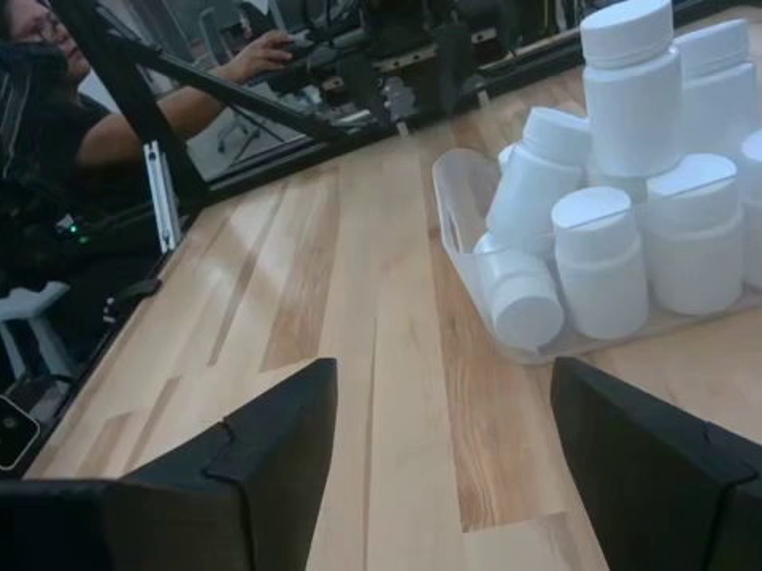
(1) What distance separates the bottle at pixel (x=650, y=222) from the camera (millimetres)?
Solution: 234
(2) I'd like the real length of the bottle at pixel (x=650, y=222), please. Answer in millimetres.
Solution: 77
